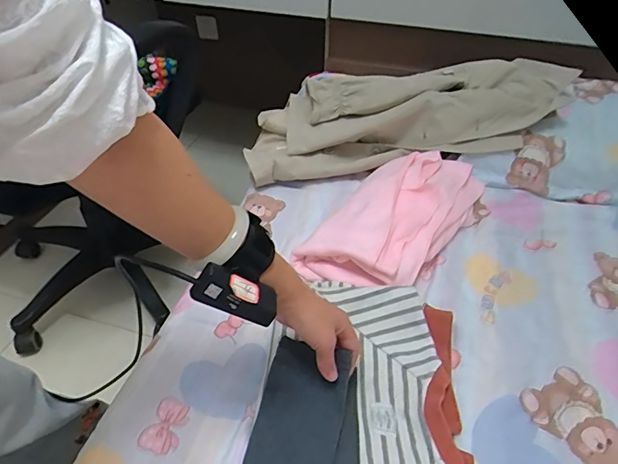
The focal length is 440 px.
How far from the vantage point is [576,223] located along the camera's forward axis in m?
0.796

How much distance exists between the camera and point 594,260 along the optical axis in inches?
28.84

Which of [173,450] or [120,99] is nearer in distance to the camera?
[120,99]

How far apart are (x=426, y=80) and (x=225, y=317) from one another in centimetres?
65.0

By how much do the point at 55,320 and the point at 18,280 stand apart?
0.209 meters

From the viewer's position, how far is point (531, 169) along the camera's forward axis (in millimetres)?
828

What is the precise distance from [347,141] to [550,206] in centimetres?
39.9

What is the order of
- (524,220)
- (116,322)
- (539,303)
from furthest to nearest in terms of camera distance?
(116,322), (524,220), (539,303)

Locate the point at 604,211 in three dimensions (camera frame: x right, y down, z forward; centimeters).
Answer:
(53.1, -3.6, 79.7)

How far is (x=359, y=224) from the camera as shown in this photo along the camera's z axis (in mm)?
673

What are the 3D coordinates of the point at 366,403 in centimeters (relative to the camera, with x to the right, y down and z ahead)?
(6.7, 19.9, 51.6)

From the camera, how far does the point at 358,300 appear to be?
58.6 cm

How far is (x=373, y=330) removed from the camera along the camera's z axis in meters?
0.575

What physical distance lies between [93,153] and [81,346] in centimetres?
100.0

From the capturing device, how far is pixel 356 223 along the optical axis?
67.9 cm

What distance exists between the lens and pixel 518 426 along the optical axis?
509 mm

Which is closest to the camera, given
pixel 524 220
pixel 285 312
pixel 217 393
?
pixel 285 312

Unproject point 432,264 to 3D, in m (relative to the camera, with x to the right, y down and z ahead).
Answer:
(0.191, 0.050, 0.688)

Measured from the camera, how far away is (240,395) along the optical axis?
1.757 ft

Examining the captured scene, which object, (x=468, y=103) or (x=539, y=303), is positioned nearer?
(x=539, y=303)

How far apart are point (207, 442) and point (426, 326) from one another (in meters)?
0.294

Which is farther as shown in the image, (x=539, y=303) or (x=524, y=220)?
(x=524, y=220)

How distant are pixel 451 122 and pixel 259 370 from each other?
57.2cm
